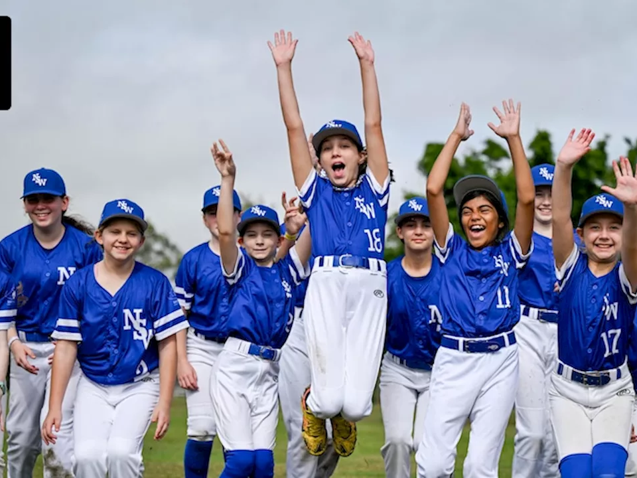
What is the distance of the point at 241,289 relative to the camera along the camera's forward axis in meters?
8.68

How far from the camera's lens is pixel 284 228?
30.7 feet

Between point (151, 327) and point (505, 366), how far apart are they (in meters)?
2.42

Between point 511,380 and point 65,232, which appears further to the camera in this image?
point 65,232

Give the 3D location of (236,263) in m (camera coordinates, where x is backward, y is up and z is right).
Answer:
(-8.64, -0.18, -0.60)

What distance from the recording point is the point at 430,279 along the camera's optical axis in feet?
29.7

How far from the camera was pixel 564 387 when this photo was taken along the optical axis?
26.4 ft

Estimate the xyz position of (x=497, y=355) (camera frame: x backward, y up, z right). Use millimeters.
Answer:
(-7516, -748, 1149)

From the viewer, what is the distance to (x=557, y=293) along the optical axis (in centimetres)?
907

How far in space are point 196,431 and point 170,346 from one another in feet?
5.36

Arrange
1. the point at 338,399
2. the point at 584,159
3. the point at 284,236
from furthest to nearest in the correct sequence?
the point at 584,159, the point at 284,236, the point at 338,399

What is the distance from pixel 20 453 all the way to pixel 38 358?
2.55 ft

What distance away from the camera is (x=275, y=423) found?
8.47m

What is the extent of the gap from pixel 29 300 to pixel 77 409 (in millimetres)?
1806

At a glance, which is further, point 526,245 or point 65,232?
point 65,232

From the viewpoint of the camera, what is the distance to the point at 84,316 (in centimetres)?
801

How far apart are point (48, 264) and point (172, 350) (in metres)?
1.89

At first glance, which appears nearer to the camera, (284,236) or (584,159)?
(284,236)

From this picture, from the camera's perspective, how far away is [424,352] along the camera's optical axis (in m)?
8.76

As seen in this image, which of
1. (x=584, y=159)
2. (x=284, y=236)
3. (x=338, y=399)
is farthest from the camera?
(x=584, y=159)

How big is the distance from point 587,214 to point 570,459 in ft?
5.62

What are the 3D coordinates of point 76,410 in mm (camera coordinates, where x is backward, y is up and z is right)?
(-7838, -1147, -1617)

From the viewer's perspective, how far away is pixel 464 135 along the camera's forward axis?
772cm
